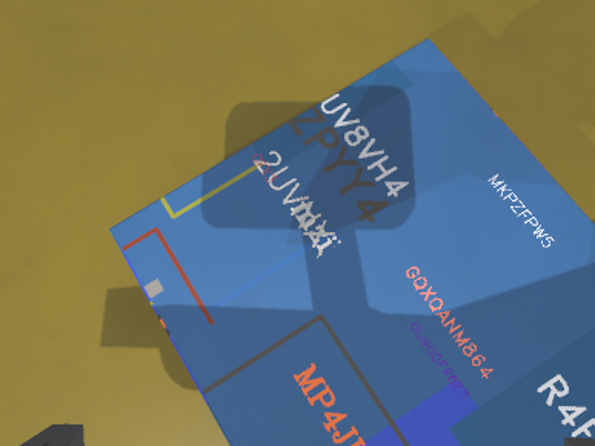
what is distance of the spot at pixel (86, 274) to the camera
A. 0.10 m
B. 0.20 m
B. 0.20 m
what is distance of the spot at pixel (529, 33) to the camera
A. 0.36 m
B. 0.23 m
B. 0.23 m
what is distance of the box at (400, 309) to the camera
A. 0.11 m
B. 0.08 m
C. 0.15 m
C. 0.15 m
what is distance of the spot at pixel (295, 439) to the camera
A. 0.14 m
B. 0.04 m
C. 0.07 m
A. 0.14 m
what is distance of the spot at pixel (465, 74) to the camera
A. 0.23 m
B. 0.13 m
A. 0.23 m
